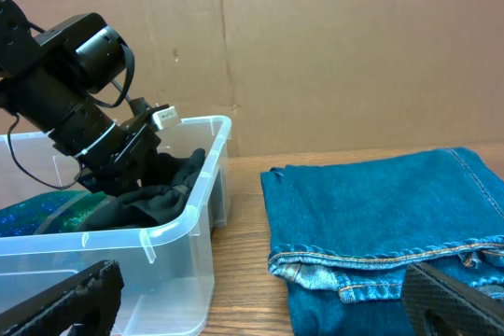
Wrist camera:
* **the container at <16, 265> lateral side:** left
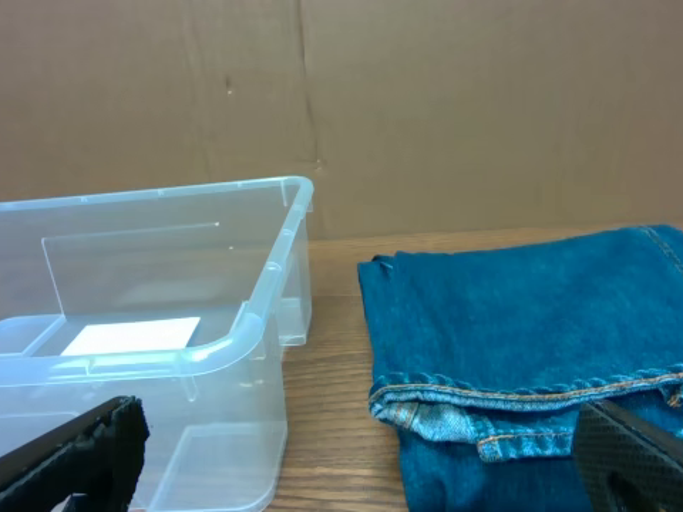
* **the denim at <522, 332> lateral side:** right
